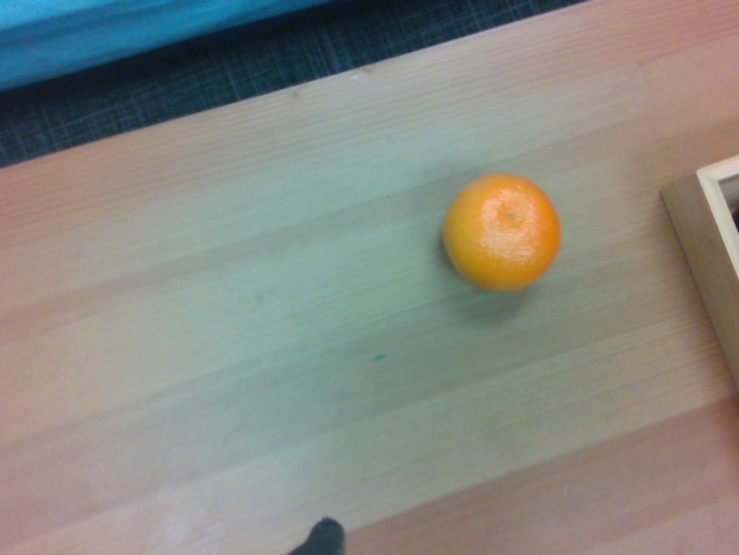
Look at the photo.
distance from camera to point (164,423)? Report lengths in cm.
Around 32.1 cm.
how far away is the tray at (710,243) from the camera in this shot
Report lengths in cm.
Roughly 31.7 cm from the viewpoint.
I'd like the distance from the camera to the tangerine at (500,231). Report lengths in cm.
Close to 30.2 cm.
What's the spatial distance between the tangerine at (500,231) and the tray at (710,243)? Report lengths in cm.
Roughly 9.8 cm in a straight line.
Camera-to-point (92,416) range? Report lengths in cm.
31.9 cm from the camera.
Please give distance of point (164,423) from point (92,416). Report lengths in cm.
Roughly 3.2 cm.
